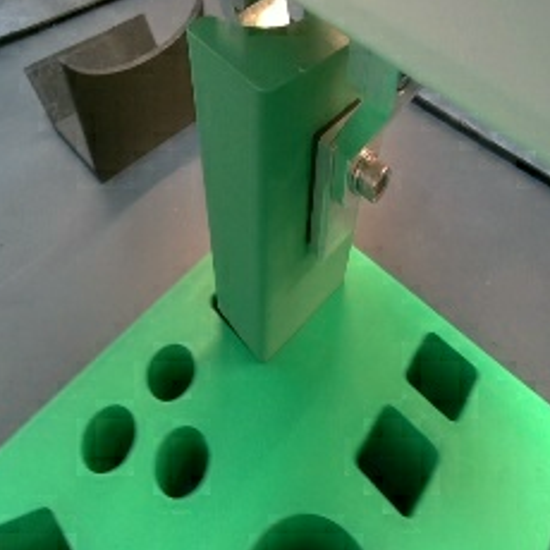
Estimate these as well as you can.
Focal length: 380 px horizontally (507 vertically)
The surface at (163,17) and the surface at (472,374) are 45 cm apart.
Straight-line distance, the surface at (410,467) to the surface at (357,527): 5 cm.
The surface at (512,249) appears at a camera distance of 28 cm.
Looking at the surface at (292,345) and the surface at (357,527), the camera sits closer to the surface at (357,527).
Measured from the camera, the surface at (254,115) is 10 cm away.
The surface at (472,374) sits 17 cm from the camera.
